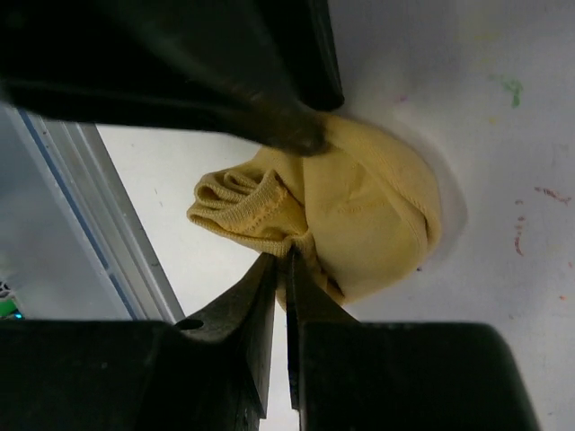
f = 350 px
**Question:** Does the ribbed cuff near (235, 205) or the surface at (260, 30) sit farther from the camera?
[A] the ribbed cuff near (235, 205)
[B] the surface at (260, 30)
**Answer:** A

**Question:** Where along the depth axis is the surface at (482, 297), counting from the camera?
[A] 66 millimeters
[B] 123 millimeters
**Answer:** B

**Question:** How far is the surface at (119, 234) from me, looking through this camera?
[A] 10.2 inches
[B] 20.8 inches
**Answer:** A

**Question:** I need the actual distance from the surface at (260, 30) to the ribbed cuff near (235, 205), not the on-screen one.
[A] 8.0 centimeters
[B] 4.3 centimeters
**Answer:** A

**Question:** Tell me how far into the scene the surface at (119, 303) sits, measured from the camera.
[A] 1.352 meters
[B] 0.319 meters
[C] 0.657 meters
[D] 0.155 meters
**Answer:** B

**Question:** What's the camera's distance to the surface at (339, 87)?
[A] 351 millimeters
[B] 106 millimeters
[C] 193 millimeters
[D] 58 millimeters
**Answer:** B

